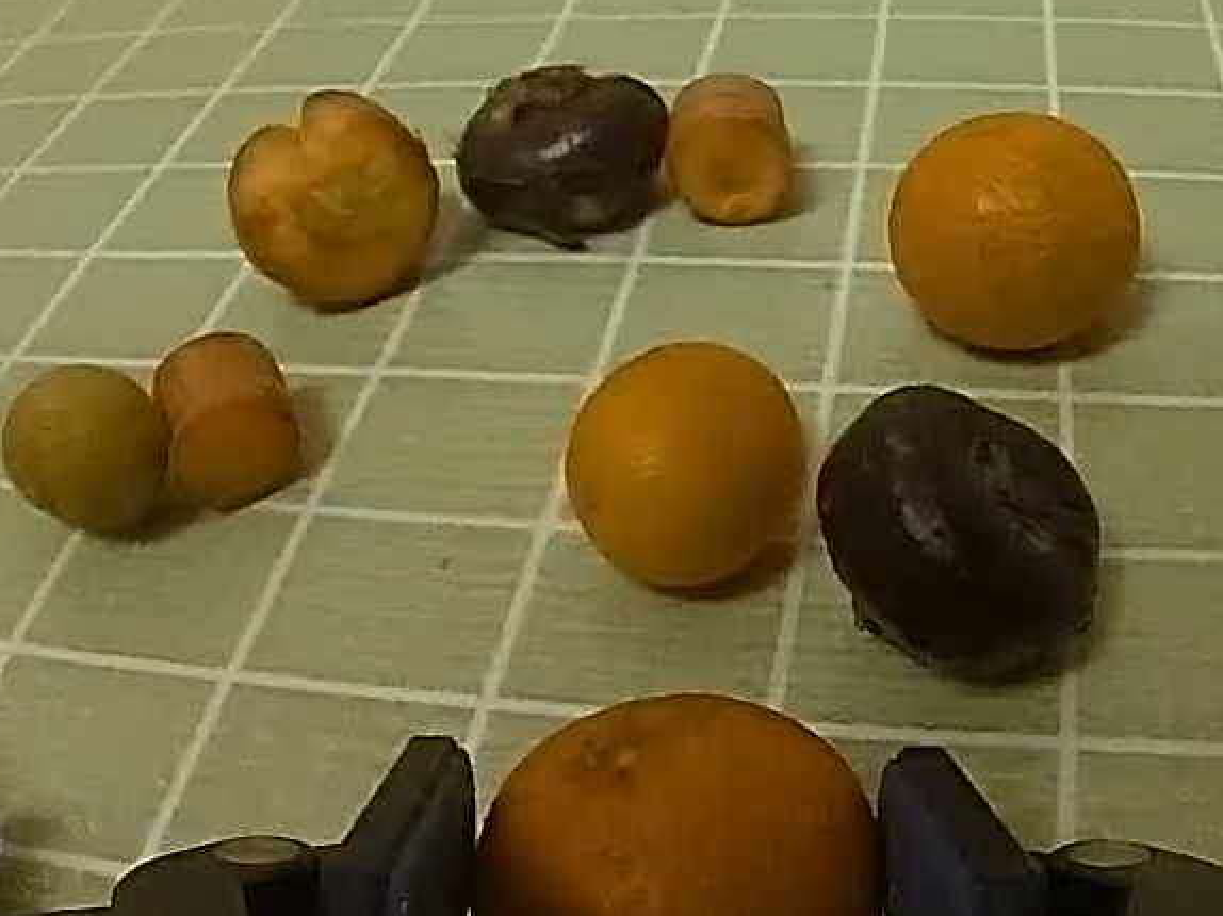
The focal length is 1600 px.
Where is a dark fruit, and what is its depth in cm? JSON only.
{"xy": [959, 522], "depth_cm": 18.9}
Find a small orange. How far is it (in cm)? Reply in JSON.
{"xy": [1019, 224], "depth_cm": 23.4}
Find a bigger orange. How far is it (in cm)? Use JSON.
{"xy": [676, 887], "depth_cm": 12.1}
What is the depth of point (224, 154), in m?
0.329
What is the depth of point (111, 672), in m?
0.212
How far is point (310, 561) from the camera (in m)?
0.228
